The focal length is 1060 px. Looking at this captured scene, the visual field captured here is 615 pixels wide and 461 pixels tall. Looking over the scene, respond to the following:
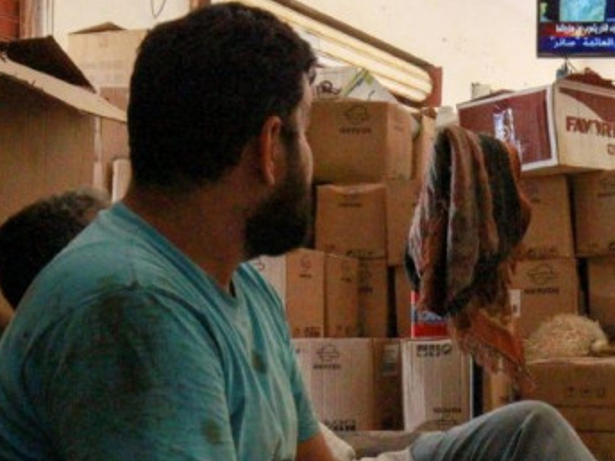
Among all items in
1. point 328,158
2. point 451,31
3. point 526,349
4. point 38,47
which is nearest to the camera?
point 38,47

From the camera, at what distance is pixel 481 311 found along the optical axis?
2.58 m

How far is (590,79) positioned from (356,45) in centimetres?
306

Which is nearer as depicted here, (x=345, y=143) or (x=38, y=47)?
(x=38, y=47)

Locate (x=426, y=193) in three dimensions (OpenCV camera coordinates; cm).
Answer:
(30, -9, 266)

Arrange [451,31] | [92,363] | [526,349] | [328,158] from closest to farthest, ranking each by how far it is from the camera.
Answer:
1. [92,363]
2. [526,349]
3. [328,158]
4. [451,31]

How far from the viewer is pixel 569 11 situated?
429cm

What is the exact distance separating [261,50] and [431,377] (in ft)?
6.19

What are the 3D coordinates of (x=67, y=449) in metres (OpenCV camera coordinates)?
(-0.20, 0.19, 0.93)

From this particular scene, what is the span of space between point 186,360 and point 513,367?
1800mm

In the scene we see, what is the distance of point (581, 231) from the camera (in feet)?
10.1

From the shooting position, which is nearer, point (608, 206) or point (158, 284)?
point (158, 284)

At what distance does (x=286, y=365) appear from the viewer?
1263mm

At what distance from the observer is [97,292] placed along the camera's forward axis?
96 cm

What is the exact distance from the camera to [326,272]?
3.13 m

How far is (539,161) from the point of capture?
300 cm

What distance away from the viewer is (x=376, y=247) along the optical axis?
3.30 metres

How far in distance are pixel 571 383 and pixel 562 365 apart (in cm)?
5

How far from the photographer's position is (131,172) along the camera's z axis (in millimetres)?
1128

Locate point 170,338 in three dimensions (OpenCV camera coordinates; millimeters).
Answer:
(-118, 95, 945)

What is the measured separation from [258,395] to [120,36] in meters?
2.98

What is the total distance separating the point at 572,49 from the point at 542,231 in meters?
1.44

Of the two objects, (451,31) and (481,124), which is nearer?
(481,124)
